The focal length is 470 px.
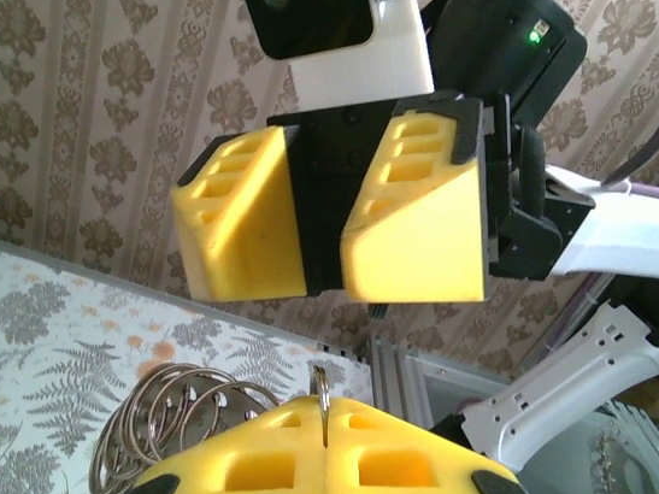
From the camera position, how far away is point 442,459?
0.067 m

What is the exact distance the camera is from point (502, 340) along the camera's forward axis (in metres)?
0.822

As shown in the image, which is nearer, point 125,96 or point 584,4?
point 584,4

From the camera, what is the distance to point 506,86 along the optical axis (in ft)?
0.708

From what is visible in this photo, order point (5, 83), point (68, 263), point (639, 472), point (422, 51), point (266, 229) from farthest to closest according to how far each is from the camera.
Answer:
point (639, 472)
point (68, 263)
point (5, 83)
point (422, 51)
point (266, 229)

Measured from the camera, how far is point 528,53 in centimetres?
21.0

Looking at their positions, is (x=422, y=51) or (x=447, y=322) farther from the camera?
(x=447, y=322)

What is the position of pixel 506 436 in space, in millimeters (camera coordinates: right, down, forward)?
(167, 179, 444)

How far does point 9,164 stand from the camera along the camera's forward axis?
670 mm

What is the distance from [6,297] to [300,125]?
599 mm

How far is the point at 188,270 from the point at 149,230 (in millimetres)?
652

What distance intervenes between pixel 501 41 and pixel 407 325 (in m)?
0.642

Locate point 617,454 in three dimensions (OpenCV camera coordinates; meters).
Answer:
(0.481, 0.348, 0.789)

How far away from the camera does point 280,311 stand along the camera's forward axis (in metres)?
0.793

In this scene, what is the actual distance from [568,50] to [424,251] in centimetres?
18.1

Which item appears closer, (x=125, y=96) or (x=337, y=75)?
(x=337, y=75)

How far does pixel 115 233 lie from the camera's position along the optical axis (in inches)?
28.50

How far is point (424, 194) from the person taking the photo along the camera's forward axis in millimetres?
97

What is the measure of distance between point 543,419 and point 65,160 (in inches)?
27.00

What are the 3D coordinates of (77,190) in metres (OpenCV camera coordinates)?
(-0.378, -0.084, 0.689)

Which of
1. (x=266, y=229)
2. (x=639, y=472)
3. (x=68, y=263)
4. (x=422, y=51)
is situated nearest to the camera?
(x=266, y=229)

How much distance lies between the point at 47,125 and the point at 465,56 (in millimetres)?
631

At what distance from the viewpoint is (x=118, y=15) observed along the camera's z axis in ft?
1.872
